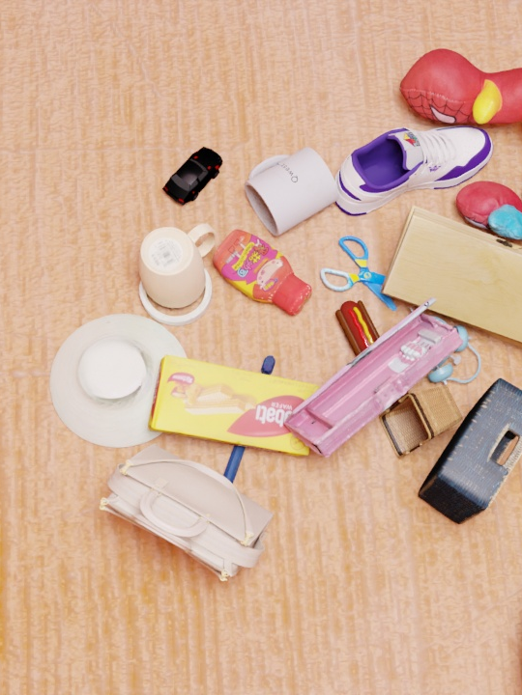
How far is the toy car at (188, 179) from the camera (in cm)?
120.5
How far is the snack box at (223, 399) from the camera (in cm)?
110.7
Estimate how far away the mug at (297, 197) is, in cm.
120.2
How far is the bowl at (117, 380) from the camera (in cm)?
111.3
